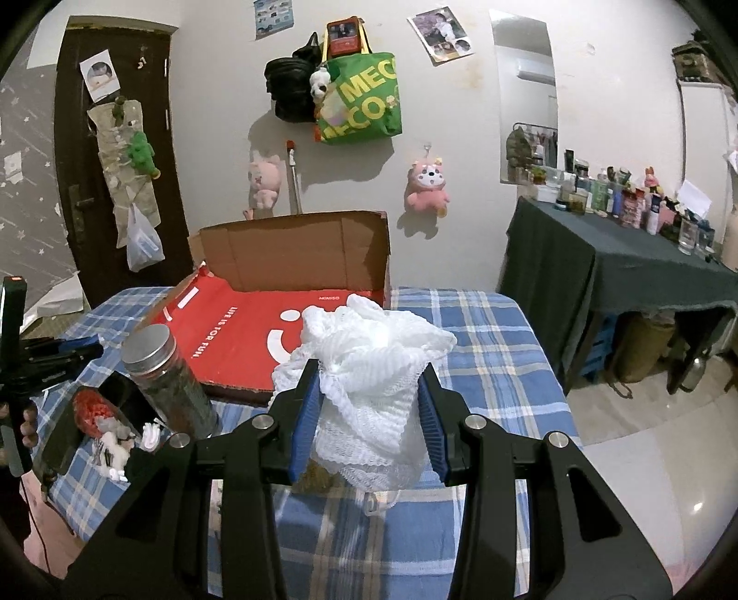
[request] The spot at [211, 146] is it farther from camera than the spot at [547, 164]? Yes or no?
[reply] Yes.
[request] Please identify which of the spot at [367, 270] and the spot at [213, 83] is nearest the camera.
[reply] The spot at [367, 270].
[request] In this picture, how far from the camera is the spot at [379, 277]? No need to be exact.
[reply] 48 cm.
[request] How far is the spot at [343, 370] from me, looking through this camera? No need to be exact.
[reply] 12 cm.
[request] Estimate the distance from the camera to the spot at [555, 85]. No need to be exact.
[reply] 81 cm.
[request] distance between the spot at [213, 83] and the spot at [379, 277]? No need to be exact.
[reply] 150 cm.
